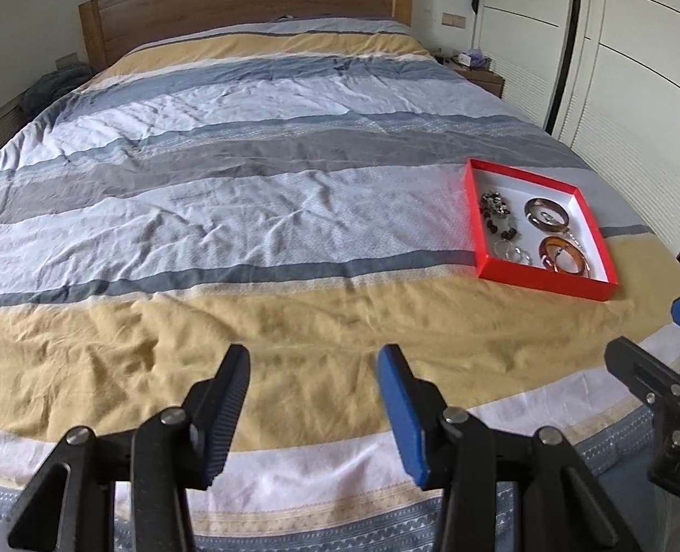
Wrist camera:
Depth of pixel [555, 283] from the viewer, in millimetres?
338 millimetres

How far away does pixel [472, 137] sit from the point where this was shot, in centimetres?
60.7 centimetres

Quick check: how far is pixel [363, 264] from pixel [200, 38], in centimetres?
141.8 centimetres

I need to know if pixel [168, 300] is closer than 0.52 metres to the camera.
yes

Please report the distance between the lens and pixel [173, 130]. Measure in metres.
0.608 metres

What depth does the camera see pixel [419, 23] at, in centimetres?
155.7 centimetres

